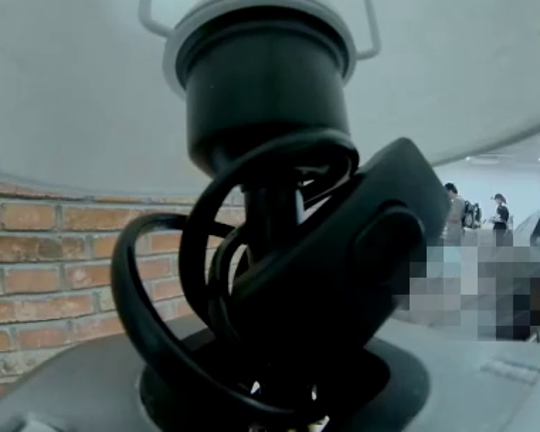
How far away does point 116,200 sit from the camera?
15.85 inches

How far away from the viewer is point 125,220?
0.420 metres

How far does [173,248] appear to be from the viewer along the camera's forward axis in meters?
0.508

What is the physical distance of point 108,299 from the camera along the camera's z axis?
398 mm

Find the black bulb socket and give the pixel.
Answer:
(267, 80)

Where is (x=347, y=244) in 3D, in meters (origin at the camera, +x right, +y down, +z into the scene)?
(0.022, 0.008, 0.057)

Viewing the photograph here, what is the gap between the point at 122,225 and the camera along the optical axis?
0.415 m

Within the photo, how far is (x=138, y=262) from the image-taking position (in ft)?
1.465

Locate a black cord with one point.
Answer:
(138, 312)

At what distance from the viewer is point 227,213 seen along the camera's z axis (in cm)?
62.6

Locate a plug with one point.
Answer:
[380,227]

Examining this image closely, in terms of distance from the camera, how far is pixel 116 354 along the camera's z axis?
0.403 metres
